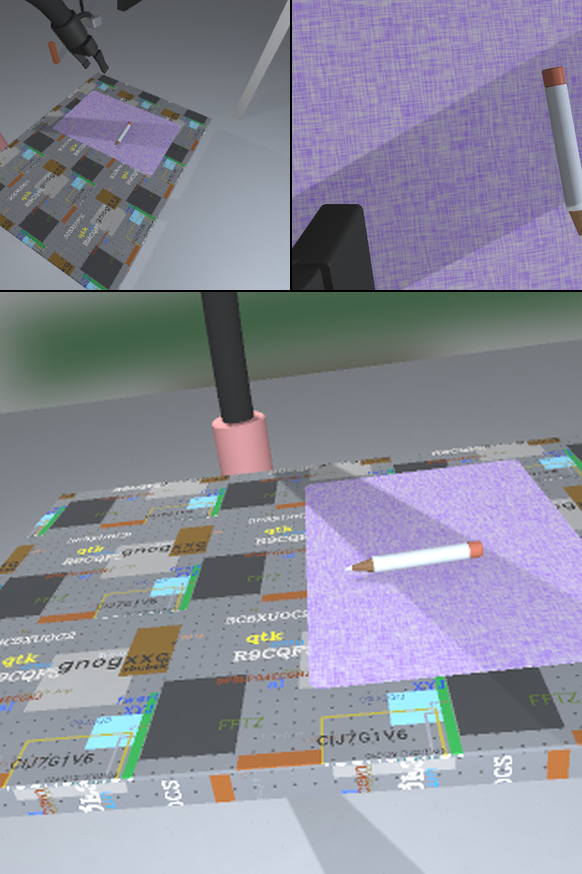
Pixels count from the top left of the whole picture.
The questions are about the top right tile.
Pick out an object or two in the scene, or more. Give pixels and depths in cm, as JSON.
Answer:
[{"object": "marker", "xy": [566, 147], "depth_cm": 36.2}]

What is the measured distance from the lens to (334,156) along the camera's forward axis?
1.220 ft

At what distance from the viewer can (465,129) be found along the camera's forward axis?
1.229 feet

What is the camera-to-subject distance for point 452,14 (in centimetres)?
37.0

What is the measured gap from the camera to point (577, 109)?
0.377m

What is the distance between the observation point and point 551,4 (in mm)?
373

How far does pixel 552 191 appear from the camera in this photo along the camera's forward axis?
0.379 m

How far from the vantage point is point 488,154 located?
0.376 metres

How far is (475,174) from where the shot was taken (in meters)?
0.376
